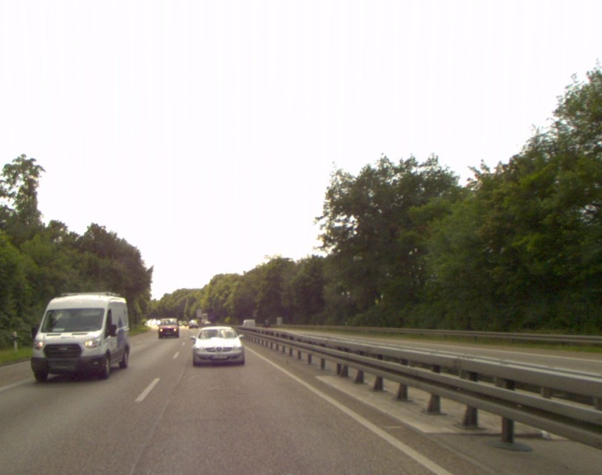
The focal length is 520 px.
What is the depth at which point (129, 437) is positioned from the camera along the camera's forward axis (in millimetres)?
6826

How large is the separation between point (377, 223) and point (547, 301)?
2713 centimetres

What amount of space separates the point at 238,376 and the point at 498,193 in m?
25.9

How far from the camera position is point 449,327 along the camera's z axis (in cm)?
4341

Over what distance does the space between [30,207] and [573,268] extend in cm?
4584

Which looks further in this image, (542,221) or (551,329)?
(542,221)

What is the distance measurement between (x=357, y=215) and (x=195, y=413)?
48342mm

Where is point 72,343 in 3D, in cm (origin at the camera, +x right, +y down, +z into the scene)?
(-601, 270, 1260)

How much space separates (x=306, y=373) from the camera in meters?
16.0

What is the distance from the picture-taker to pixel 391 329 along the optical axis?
4946 cm

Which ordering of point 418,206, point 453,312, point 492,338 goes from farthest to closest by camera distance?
point 418,206, point 453,312, point 492,338

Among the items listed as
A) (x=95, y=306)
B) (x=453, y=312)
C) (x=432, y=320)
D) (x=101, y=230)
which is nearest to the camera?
(x=95, y=306)

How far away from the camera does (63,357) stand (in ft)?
40.9

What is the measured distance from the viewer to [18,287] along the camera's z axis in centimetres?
3024

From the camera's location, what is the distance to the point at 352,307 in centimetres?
7182

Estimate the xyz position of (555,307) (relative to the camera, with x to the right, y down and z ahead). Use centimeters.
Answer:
(1414, 427, 3281)

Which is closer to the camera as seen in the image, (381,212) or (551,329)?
(551,329)

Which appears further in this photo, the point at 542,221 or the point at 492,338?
the point at 542,221

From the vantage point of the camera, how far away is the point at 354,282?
63419 mm

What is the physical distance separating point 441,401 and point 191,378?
8.43 m

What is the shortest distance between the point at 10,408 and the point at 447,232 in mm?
35758

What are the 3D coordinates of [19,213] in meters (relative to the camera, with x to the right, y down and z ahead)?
(-25.89, -2.36, 45.15)

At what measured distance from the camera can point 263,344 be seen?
31375 millimetres
